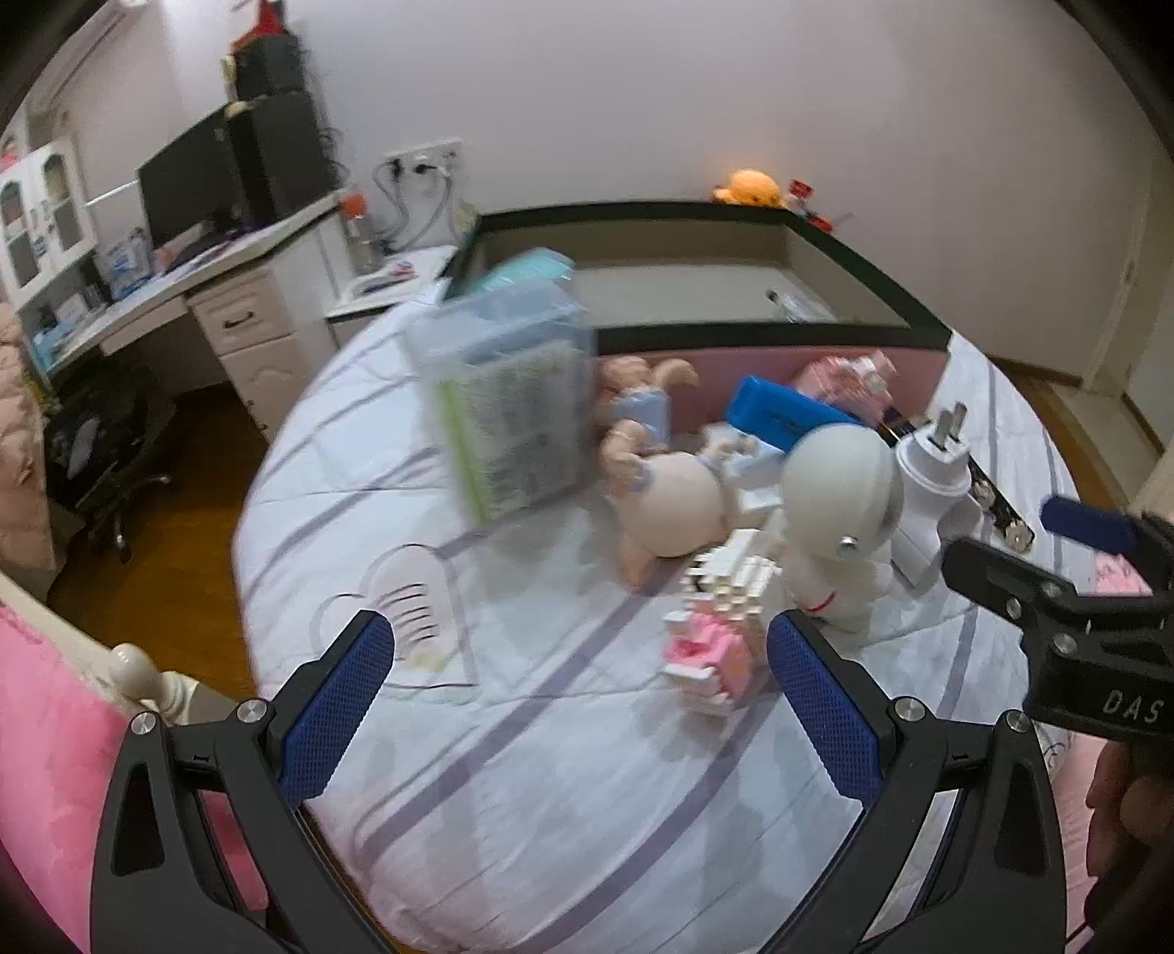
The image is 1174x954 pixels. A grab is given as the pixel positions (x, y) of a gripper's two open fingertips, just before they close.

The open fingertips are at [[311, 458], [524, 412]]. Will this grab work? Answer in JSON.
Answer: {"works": false, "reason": "finger_hits_object"}

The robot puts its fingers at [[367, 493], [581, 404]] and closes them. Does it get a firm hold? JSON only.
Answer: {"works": false, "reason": "slips"}

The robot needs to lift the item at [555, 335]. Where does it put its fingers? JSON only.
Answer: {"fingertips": [[406, 427], [602, 361]]}

